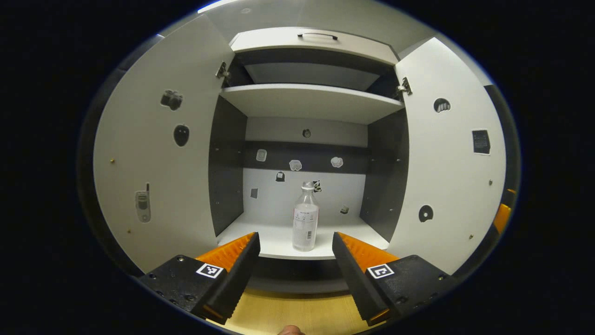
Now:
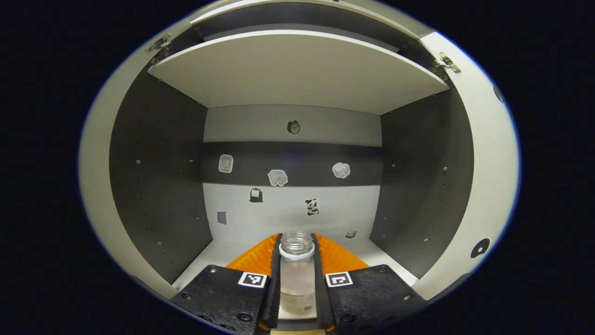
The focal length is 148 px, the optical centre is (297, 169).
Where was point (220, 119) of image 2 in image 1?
[256, 125]
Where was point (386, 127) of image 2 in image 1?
[370, 133]
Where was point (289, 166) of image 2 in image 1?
[303, 158]
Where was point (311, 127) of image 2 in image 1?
[318, 133]
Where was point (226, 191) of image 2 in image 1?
[259, 174]
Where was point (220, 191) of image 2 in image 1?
[255, 174]
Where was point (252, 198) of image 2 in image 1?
[277, 178]
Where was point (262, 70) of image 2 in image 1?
[289, 101]
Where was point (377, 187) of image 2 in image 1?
[363, 175]
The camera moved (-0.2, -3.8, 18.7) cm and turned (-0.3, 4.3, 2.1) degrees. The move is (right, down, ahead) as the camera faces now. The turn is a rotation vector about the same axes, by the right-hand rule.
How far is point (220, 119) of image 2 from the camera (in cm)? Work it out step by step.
Match in image 1: (256, 125)
Lens distortion: too large to triangulate
Estimated depth ~ 31.3 cm
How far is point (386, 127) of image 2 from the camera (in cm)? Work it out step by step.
Match in image 1: (370, 133)
Lens distortion: too large to triangulate
Estimated depth ~ 33.1 cm
